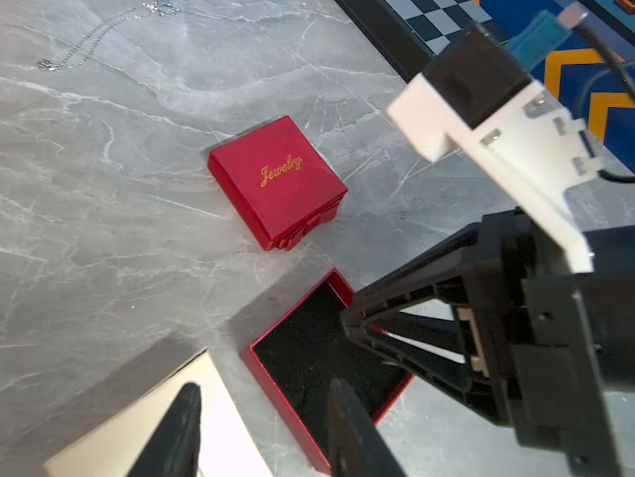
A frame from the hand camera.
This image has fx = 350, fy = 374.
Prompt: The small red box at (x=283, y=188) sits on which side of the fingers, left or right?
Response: From what I can see, right.

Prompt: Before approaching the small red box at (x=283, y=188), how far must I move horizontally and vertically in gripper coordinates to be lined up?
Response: Move the gripper 1.3 cm right and 3.4 cm down.

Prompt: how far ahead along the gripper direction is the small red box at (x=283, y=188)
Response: About 19.5 cm, forward only.

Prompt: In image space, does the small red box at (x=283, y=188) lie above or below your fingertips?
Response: The small red box at (x=283, y=188) appears above the fingertips in the photo.

